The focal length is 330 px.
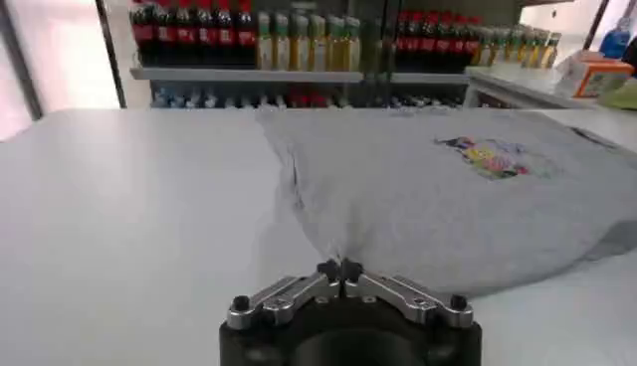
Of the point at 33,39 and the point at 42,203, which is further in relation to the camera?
the point at 33,39

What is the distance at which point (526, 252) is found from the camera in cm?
29.0

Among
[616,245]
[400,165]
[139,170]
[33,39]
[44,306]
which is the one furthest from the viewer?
[33,39]

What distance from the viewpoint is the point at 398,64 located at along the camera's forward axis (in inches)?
55.68

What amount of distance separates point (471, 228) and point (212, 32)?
1.191 meters

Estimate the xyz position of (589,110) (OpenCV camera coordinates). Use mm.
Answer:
(660, -187, 795)

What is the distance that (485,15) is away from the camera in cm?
171.0

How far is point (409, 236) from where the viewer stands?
30.3 centimetres

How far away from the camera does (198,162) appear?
1.354 feet

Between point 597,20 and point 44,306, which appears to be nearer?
point 44,306

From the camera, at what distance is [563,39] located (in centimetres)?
205.8

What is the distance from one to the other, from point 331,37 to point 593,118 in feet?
3.012

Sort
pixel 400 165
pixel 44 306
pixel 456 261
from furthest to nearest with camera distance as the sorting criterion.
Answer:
pixel 400 165 > pixel 456 261 > pixel 44 306

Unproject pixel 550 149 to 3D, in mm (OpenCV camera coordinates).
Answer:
(370, -60, 520)

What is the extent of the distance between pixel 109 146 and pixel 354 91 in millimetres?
1214

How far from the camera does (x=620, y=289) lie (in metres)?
0.262

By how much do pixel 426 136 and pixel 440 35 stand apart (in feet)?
3.516

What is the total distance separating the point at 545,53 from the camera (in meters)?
1.530

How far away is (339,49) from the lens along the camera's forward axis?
4.327ft

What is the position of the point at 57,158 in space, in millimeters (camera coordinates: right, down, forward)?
(-322, -35, 400)

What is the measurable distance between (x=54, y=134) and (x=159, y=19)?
87.2cm

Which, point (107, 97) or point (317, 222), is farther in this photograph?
point (107, 97)

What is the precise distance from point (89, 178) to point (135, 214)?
10.3 cm
